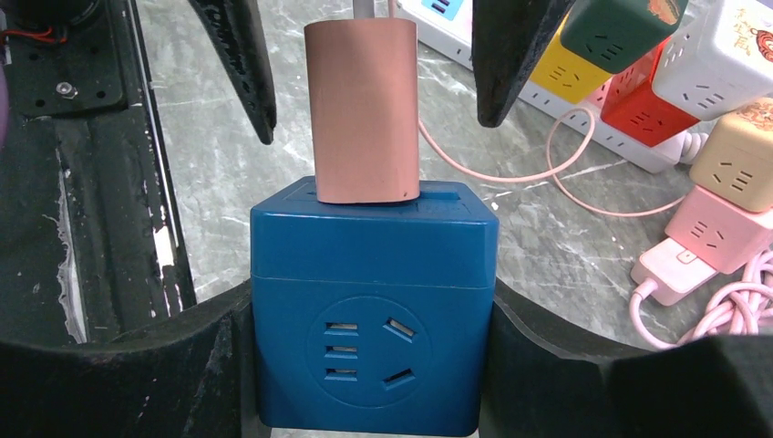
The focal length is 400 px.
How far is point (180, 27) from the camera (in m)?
0.340
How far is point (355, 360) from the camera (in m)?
0.097
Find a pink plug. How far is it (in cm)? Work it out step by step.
Pixel: (363, 109)
Edges: (311, 112), (417, 109)
Apparent size = √((417 − 311)² + (112 − 109)²) = 106 px
Actual size ≈ 2.5 cm
Distance from the camera = focal length × actual size ÷ apparent size = 400 × 2.5 ÷ 106 = 9.4 cm
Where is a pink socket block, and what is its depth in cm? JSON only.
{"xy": [711, 237], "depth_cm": 32.3}
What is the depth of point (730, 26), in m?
0.259
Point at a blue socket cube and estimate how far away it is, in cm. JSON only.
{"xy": [374, 265], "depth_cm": 9.1}
